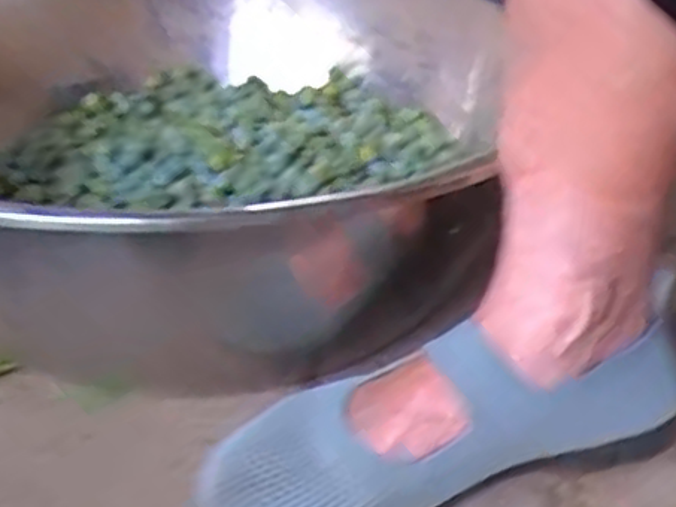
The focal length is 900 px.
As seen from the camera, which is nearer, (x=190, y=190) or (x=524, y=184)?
(x=524, y=184)

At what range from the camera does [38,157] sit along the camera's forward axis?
24.93 inches

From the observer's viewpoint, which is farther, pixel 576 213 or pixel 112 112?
pixel 112 112

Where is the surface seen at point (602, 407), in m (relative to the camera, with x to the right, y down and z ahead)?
(0.123, 0.072, 0.408)

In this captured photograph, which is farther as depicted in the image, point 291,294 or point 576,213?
point 291,294

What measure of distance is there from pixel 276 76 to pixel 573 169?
0.427 metres

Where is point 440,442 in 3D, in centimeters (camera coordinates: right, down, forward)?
(4.5, 8.1, 38.2)

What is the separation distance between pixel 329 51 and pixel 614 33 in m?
0.447

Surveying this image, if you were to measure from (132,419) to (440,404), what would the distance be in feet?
0.564

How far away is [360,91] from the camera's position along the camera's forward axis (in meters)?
0.698

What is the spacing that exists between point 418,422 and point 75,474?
17.1cm

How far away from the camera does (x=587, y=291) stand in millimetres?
371

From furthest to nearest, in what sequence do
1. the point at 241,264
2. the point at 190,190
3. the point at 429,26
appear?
the point at 429,26 → the point at 190,190 → the point at 241,264

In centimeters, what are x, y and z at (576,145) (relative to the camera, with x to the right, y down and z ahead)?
(9.2, -4.2, 34.3)

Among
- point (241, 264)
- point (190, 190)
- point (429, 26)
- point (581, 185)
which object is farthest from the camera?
point (429, 26)

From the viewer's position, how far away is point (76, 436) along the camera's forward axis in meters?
0.454

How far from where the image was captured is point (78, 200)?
564 mm

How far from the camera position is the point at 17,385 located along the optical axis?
483 mm

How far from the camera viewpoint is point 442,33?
0.642 meters

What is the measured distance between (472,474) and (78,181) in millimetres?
309

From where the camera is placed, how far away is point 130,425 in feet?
1.512

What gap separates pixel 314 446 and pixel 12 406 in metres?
0.174

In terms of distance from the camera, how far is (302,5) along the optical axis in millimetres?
696
